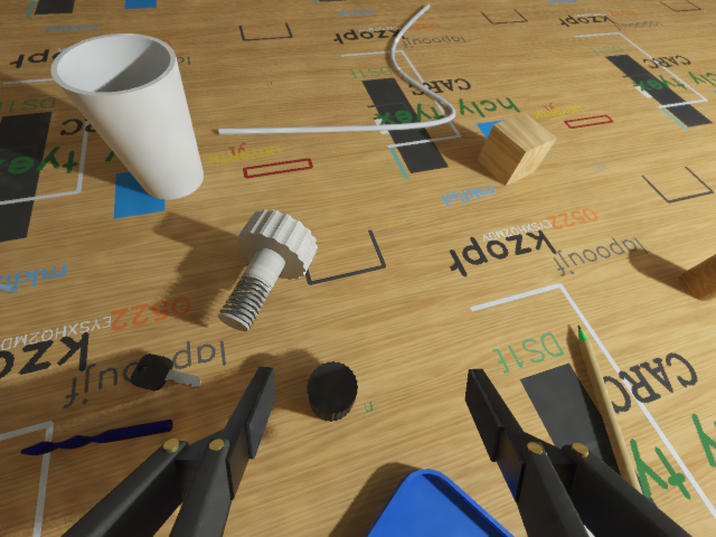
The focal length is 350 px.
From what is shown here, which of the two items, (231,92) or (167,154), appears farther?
(231,92)

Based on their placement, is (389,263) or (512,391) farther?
(389,263)

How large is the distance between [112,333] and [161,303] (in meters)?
0.031

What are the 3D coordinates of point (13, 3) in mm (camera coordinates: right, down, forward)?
(-397, -305, 401)

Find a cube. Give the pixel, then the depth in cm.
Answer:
[515, 148], 28.4 cm

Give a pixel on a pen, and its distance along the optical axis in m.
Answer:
(608, 412), 0.206 m

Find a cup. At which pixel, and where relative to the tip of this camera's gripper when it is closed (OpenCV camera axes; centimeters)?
(138, 113), offset (-13.4, -14.5, 3.6)

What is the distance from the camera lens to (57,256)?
0.237 meters

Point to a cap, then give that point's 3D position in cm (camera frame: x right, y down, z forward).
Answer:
(331, 391), at (-1.4, 6.3, 18.0)

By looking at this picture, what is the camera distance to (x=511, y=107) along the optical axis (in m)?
0.372

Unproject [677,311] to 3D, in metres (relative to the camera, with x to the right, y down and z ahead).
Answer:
(0.233, 0.031, 0.254)

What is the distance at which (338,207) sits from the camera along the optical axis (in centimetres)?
28.0

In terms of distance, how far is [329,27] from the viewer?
0.432 metres

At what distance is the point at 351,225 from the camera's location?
272 mm

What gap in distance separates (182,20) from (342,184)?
0.318m

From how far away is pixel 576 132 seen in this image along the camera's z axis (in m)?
0.359

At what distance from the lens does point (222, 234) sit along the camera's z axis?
10.14 inches

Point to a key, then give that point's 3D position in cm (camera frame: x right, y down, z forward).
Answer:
(160, 374), at (-11.4, 6.1, 20.0)

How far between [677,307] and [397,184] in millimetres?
229

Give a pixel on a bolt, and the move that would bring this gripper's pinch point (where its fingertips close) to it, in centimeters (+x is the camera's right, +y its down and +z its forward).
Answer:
[272,255], offset (-5.8, -6.3, 4.7)

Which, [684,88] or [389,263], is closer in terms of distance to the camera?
[389,263]

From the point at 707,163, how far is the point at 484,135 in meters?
0.227

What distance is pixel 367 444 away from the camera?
0.192 meters
